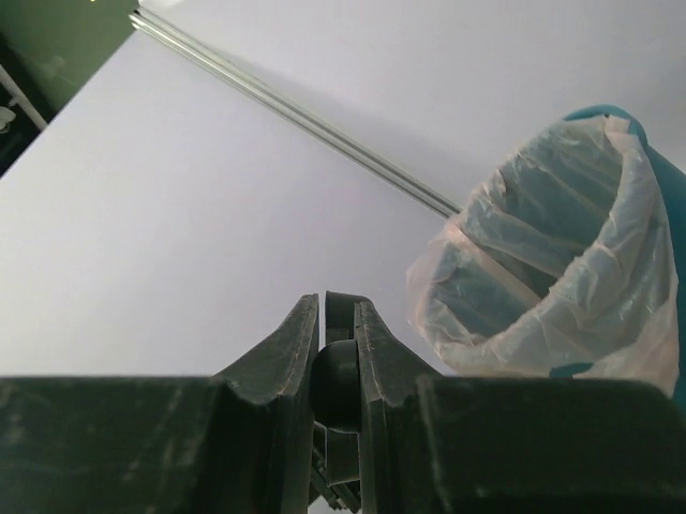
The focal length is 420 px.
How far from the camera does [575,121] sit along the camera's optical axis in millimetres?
355

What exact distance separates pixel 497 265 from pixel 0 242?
2.622ft

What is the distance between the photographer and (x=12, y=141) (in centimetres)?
205.0

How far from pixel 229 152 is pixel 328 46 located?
11.42 inches

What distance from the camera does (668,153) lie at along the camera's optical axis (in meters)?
0.577

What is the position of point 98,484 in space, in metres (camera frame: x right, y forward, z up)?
(-0.017, 0.029, -0.016)

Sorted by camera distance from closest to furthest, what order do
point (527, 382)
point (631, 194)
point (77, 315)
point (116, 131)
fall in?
1. point (527, 382)
2. point (631, 194)
3. point (77, 315)
4. point (116, 131)

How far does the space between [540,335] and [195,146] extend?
75.6 centimetres

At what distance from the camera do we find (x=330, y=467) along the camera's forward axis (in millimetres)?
121

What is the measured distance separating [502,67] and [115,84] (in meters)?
0.711

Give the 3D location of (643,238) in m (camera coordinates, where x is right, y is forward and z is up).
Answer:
(0.177, 0.246, 0.011)

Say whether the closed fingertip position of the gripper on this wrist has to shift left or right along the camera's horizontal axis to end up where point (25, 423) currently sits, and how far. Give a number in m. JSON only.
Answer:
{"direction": "left", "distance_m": 0.021}

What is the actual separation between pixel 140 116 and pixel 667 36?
2.729ft

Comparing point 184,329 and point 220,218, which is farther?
point 220,218

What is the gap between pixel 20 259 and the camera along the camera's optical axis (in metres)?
0.715

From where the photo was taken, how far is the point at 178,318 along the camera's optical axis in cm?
76.4

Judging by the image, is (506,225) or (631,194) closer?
(631,194)

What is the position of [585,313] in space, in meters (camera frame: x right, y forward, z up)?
(0.145, 0.250, -0.034)

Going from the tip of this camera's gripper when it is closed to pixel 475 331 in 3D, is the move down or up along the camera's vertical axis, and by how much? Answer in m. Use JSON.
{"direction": "down", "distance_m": 0.057}

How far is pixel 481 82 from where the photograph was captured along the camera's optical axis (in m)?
0.618

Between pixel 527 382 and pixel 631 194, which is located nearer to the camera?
pixel 527 382

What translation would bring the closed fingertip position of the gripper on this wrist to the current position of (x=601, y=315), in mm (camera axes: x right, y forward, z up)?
(158, 101, -17)

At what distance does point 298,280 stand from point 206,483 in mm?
802

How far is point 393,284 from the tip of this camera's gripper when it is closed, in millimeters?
746

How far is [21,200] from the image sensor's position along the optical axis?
2.400ft

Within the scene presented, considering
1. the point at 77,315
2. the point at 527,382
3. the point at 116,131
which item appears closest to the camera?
the point at 527,382

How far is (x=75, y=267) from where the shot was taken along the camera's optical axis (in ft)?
2.409
